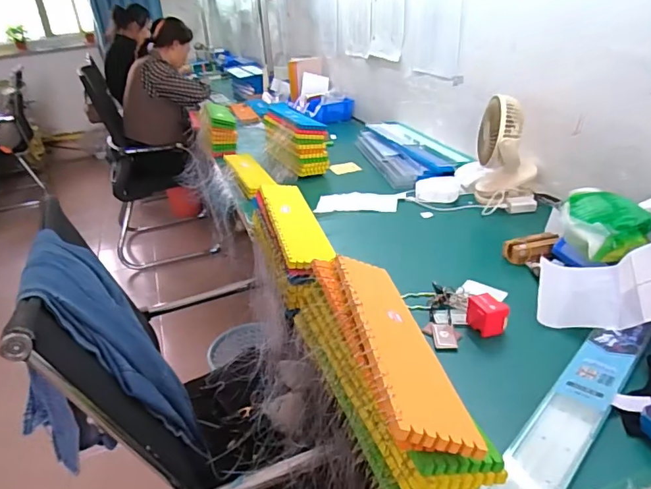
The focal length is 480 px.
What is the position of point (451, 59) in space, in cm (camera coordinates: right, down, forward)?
(35.1, -51.9, 137.4)

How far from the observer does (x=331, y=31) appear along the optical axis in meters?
2.23

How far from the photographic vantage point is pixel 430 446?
388 mm

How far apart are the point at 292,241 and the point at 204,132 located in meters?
1.28

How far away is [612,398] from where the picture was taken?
559mm

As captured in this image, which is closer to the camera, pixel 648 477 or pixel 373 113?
pixel 648 477

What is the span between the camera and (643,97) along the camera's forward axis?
86.9cm

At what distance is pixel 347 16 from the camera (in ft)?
6.73

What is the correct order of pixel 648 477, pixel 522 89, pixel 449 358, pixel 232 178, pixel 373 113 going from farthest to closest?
1. pixel 373 113
2. pixel 232 178
3. pixel 522 89
4. pixel 449 358
5. pixel 648 477

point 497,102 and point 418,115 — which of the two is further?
point 418,115

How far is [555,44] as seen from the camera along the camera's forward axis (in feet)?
3.33

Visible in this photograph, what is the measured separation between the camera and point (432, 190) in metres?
1.20

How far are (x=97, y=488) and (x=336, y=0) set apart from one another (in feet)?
6.80

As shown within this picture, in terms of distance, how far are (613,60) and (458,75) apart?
49.2 cm

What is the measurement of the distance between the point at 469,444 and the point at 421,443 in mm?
41

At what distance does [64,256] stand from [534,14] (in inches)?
41.52

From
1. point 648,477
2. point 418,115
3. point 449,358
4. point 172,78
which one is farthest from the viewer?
point 172,78

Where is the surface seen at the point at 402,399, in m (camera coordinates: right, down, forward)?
(0.065, 0.132, 0.414)

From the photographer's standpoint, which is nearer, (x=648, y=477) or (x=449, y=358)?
(x=648, y=477)

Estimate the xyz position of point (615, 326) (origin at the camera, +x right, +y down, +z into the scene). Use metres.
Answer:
(0.385, 0.109, 0.667)

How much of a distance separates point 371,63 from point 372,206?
94.6cm

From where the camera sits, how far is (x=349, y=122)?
2126 mm

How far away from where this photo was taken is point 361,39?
76.11 inches
